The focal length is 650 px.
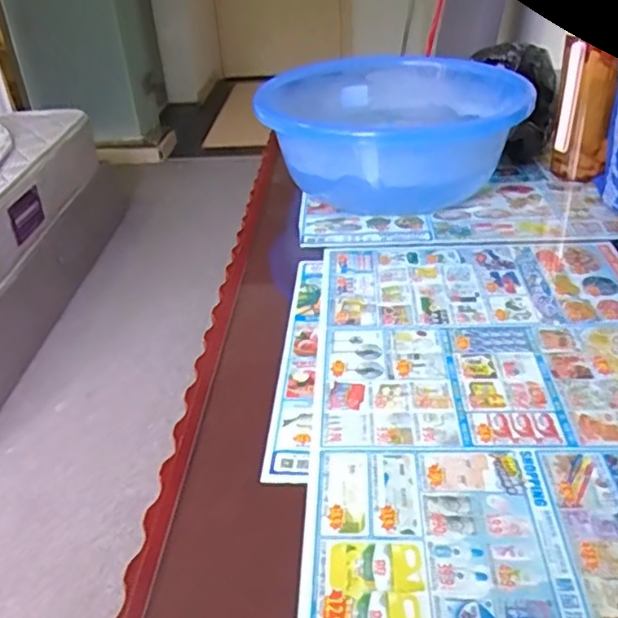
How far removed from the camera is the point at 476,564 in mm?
366

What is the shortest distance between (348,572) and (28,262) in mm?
1956

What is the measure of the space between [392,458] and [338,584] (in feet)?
0.327

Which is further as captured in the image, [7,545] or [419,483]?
[7,545]

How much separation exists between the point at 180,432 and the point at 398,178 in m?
0.402

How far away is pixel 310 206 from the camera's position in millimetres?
796

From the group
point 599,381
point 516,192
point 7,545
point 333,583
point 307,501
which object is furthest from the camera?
point 7,545

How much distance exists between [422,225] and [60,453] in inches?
46.54

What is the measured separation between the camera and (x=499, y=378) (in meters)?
0.499

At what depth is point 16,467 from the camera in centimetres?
153.5

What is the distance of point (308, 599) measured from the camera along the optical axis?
35.2cm

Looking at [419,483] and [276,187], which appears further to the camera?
[276,187]

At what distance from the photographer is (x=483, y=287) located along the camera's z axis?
24.21 inches

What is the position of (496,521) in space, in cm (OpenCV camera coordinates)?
(11.2, 12.7, 38.9)

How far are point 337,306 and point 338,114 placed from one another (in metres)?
0.452

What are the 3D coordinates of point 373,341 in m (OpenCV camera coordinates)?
(0.054, 0.027, 0.552)

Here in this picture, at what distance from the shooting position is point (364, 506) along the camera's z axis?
1.324 ft

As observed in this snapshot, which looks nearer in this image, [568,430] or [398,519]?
[398,519]

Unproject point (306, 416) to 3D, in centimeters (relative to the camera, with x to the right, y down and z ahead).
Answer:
(-0.1, 7.8, 47.6)

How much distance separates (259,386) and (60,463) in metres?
1.195

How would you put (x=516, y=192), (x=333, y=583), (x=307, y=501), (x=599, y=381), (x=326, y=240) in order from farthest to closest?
(x=516, y=192), (x=326, y=240), (x=599, y=381), (x=307, y=501), (x=333, y=583)

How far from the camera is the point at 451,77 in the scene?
2.770 feet

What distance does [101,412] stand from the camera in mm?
1675
